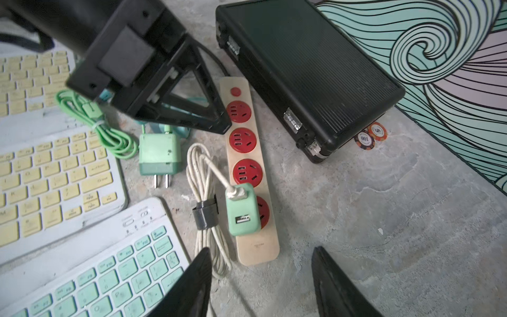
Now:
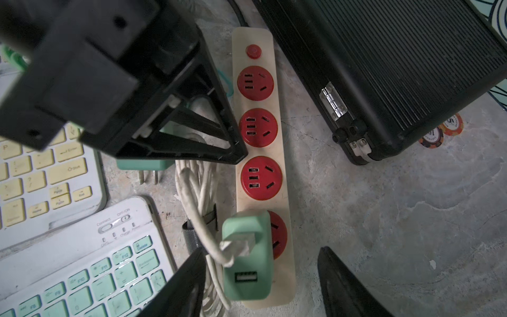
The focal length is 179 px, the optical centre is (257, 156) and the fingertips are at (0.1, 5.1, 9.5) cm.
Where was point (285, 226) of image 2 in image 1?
[267, 205]
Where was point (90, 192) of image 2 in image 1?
[116, 196]
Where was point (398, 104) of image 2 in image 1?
[331, 117]
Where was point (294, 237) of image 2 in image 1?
[275, 219]
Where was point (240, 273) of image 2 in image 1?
[238, 217]
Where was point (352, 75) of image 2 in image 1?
[300, 101]
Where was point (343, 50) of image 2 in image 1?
[293, 87]
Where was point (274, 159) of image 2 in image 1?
[255, 160]
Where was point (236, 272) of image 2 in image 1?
[236, 216]
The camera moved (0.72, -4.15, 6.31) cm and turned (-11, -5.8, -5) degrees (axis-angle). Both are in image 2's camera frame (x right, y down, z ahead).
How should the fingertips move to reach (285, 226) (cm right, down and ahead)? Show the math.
Match in image 1: (267, 205)
Lens distortion: small
Corrected for the turn = (267, 205) rotated by (11, 5.8, 5) degrees = (282, 171)
Shift in y = 171 − 226 = -55 px
Pixels from centre = 171 − 156 = 15 px
Depth = (focal length × move down − pixels from centre × move ahead) ÷ shift = (179 × (-4.15) − 15 × 6.31) ÷ (-55) = (-742.85 − 94.65) ÷ (-55) = -837.5 ÷ (-55) = 15.2 cm
Right of the camera ≈ 2.3 cm
Down from the camera ≈ 5.6 cm
Offset = (right, down, depth) − fingertips = (2.3, 5.6, 15.2) − (0.1, 5.1, 9.5) = (2.2, 0.5, 5.7) cm
Between the fingers? no
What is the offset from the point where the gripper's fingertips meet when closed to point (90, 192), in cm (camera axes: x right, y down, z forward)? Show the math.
Match in image 1: (116, 196)
Lens distortion: small
Corrected for the turn = (116, 196) rotated by (11, 5.8, 5) degrees = (144, 149)
Shift in x = 144 − 90 = 54 px
Pixels from centre = 144 − 257 = -113 px
Depth = (focal length × move right − pixels from centre × move ahead) ÷ shift = (179 × 0.72 − (-113) × 6.31) ÷ 54 = (128.88 − (-713.03)) ÷ 54 = 841.91 ÷ 54 = 15.6 cm
Right of the camera ≈ -14.7 cm
Down from the camera ≈ 3.0 cm
Offset = (right, down, depth) − fingertips = (-14.7, 3.0, 15.6) − (0.1, 5.1, 9.5) = (-14.8, -2.1, 6.1) cm
Between the fingers? no
